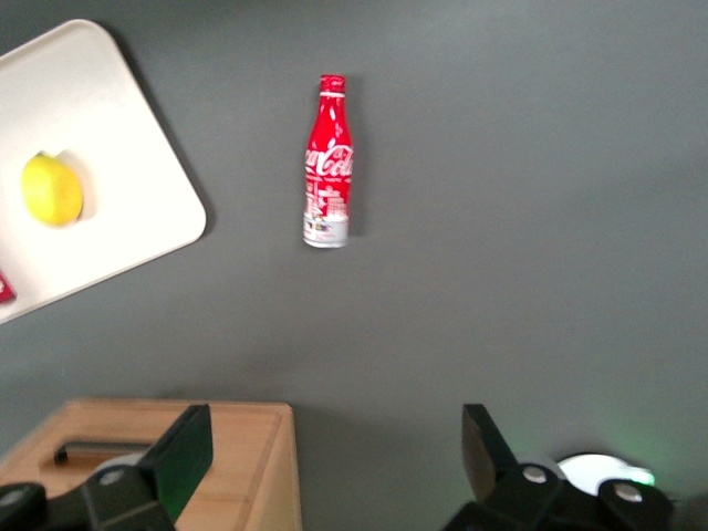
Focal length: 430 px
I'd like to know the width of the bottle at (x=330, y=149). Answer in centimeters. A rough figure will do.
5

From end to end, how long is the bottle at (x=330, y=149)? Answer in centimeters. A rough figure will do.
19

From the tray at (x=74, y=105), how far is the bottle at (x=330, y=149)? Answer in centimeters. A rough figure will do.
30

